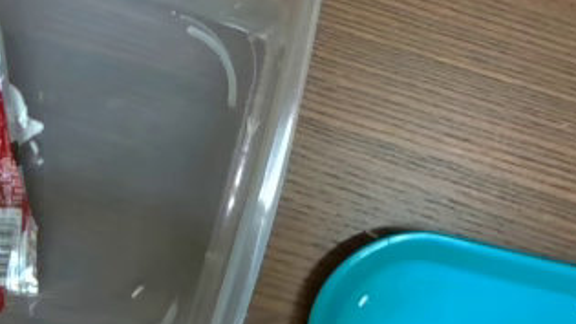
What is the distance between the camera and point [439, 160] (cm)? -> 27.3 centimeters
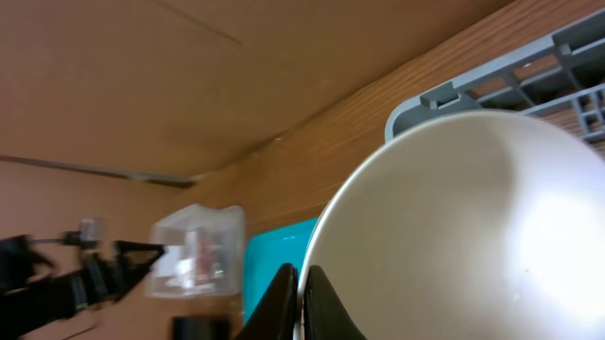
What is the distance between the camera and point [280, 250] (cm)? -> 54.6 centimeters
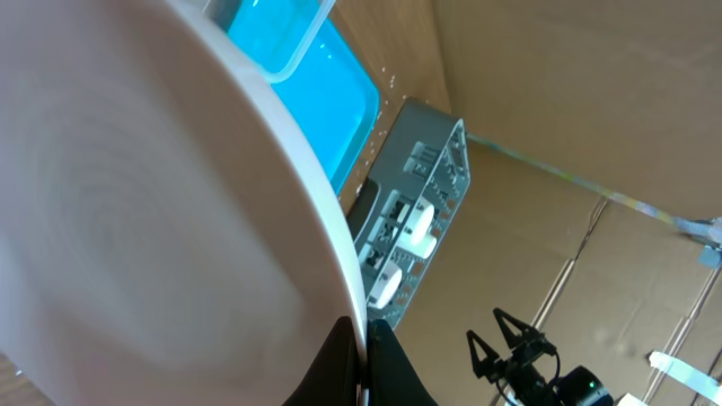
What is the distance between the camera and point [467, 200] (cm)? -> 118.4 centimeters
